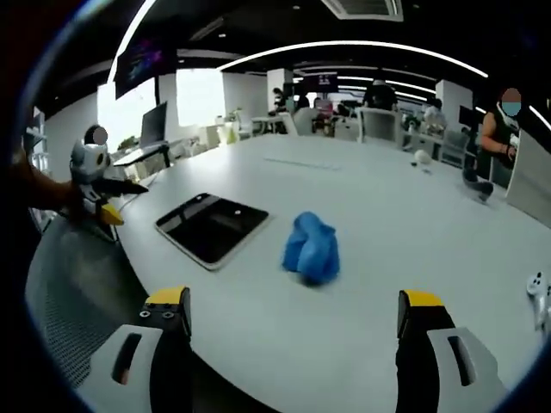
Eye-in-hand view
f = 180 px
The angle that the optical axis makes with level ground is 31°.
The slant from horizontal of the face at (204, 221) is 0°.
